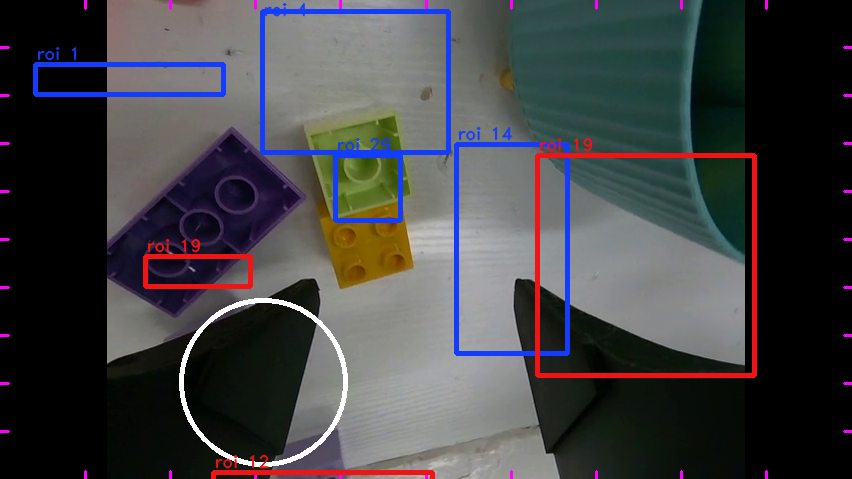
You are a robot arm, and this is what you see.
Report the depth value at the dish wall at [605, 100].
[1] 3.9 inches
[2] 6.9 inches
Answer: 1
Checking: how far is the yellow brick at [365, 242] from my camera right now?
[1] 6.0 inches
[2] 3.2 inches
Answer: 1
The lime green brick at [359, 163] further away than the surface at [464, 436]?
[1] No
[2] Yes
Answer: 1
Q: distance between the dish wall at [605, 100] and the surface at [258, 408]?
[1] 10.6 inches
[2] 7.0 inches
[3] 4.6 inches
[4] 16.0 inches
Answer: 3
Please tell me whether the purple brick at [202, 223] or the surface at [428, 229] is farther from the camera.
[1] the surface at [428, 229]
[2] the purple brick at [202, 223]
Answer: 1
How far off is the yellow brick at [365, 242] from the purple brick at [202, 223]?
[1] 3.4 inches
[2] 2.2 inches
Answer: 2
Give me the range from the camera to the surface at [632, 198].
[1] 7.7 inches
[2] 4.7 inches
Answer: 2
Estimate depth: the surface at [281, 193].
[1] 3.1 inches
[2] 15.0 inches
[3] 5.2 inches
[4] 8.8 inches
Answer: 3
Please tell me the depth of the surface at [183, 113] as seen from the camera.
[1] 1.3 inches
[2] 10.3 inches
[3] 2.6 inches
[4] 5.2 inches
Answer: 4
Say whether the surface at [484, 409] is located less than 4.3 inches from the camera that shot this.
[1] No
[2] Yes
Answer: 1
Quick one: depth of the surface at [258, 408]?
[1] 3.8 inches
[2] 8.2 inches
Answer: 1
